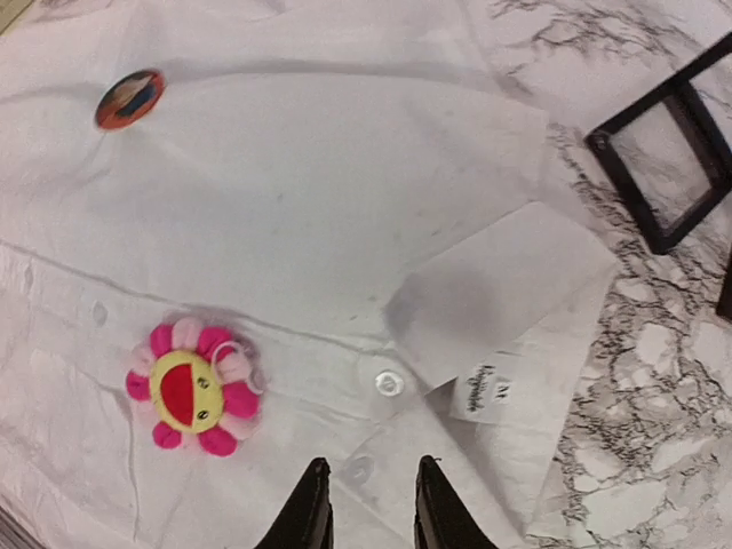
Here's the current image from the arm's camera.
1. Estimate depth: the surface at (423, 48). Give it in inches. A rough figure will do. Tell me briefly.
The surface at (423, 48) sits about 7 inches away.
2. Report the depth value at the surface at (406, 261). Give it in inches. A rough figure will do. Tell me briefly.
I'd estimate 7 inches.
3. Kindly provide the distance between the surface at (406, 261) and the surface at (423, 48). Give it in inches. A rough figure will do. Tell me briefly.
Roughly 4 inches.
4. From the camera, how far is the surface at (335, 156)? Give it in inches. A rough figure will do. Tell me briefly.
7 inches from the camera.
